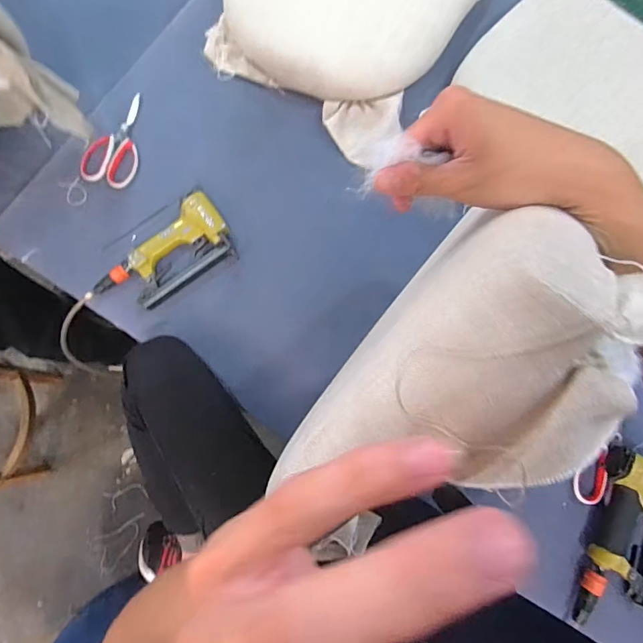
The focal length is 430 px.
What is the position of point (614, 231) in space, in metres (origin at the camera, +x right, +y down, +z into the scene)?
(0.172, -0.053, 0.252)

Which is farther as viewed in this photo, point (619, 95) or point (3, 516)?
point (3, 516)

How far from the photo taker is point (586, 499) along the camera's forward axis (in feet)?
2.196

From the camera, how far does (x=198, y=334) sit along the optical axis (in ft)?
2.407

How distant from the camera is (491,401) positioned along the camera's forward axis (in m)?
0.208

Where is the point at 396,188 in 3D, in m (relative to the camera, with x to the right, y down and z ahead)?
(0.051, -0.091, 0.294)

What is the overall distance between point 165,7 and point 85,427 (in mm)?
1235

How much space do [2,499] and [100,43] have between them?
4.410 ft

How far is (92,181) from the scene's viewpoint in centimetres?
78.5

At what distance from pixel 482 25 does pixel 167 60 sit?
0.616m

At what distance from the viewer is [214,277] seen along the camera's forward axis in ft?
2.446

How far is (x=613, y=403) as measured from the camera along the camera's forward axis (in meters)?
0.187

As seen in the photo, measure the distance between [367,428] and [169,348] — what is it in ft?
1.569

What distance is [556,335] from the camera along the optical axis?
0.608ft

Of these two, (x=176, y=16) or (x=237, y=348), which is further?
(x=176, y=16)

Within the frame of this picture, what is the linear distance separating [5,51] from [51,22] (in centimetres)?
33.6

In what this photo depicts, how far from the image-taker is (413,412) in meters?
0.234

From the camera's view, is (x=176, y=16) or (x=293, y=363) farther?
(x=176, y=16)

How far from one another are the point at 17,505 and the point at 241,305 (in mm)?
1202

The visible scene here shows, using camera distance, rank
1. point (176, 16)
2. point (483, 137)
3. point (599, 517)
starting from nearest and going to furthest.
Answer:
point (483, 137)
point (599, 517)
point (176, 16)

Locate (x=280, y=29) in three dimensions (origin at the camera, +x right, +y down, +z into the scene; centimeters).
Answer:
(-7.3, -51.9, 76.1)

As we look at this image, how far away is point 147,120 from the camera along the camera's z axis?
0.813 m

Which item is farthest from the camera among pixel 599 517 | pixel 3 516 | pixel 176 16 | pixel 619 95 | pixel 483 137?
pixel 3 516
